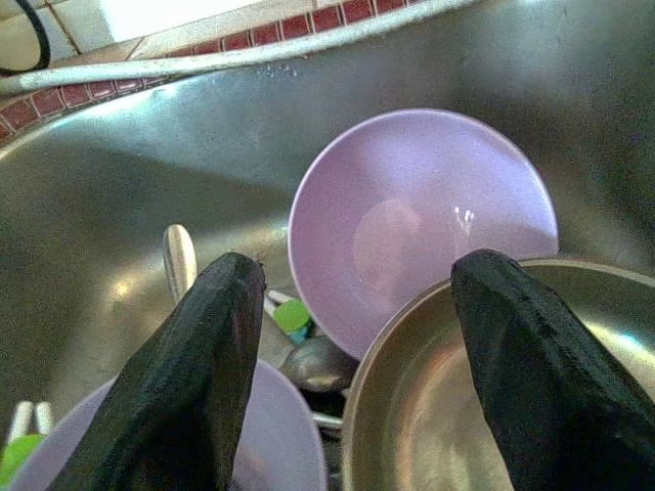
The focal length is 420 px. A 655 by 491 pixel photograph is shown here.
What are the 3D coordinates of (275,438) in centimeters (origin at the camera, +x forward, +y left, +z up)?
(18.3, 2.3, -8.9)

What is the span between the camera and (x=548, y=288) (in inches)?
3.03

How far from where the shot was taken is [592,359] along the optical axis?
2.41 inches

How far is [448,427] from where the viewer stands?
7.51 inches

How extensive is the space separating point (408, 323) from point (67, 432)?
0.573ft

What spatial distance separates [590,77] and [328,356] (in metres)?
0.228

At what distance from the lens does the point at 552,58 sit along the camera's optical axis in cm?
24.1

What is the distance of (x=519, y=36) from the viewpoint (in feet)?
0.781

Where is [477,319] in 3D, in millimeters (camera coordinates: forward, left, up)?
(87, -32, -17)

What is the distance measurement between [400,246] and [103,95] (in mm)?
216

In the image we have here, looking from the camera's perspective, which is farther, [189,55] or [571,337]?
[189,55]

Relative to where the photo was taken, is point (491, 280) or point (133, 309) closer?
point (491, 280)

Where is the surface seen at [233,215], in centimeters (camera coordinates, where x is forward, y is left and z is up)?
(33.9, 7.7, 2.0)

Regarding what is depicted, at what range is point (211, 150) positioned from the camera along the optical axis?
300 millimetres

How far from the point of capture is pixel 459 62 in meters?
0.250

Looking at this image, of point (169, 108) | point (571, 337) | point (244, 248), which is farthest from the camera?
point (244, 248)

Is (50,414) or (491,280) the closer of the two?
(491,280)

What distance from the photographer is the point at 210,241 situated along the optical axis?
350 millimetres

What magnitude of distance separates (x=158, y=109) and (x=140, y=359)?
0.825 ft

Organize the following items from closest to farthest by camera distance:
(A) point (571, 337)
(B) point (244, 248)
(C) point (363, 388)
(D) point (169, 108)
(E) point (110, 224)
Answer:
(A) point (571, 337) < (C) point (363, 388) < (D) point (169, 108) < (E) point (110, 224) < (B) point (244, 248)

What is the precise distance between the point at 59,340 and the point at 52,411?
0.050 m

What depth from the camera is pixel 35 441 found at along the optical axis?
225mm

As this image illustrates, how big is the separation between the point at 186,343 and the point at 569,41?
10.50 inches
